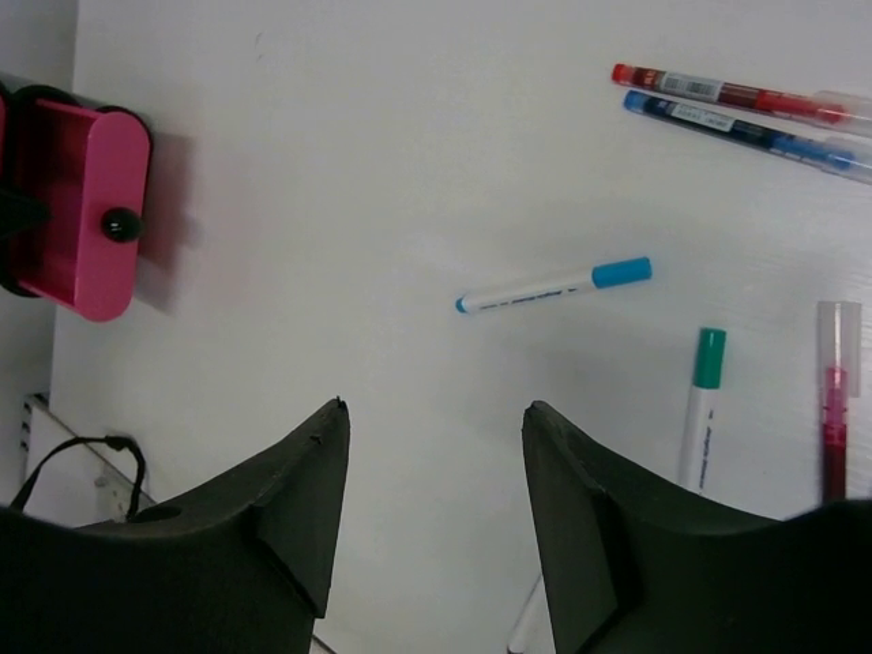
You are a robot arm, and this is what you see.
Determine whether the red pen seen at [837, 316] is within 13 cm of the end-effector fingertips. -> no
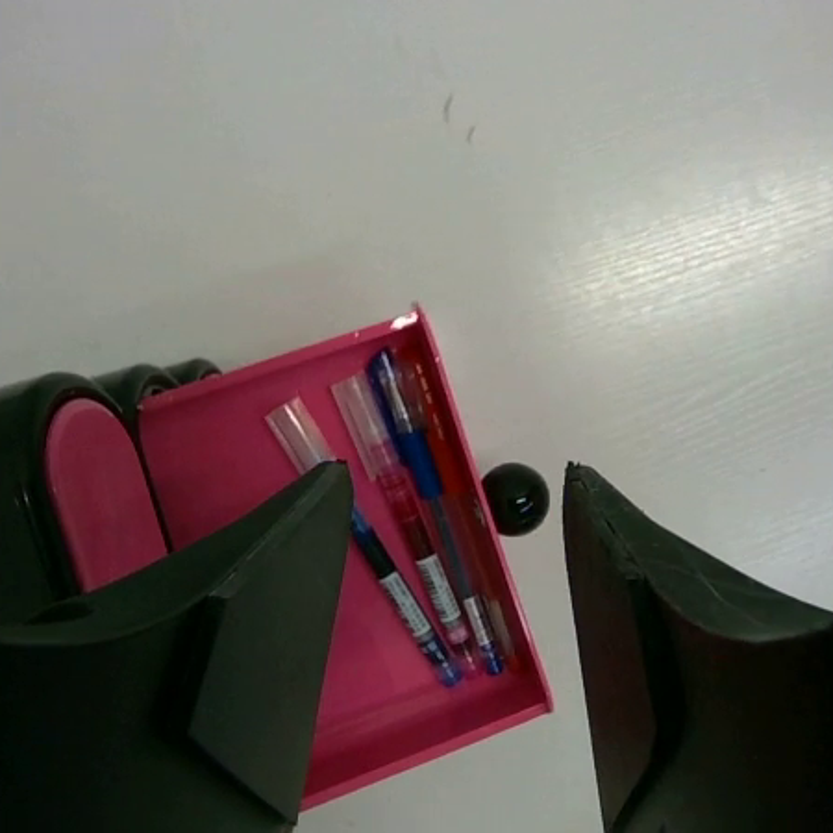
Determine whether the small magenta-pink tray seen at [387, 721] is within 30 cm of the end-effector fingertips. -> yes
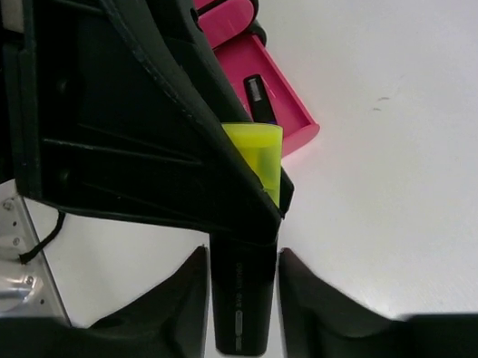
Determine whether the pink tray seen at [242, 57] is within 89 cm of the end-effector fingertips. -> yes
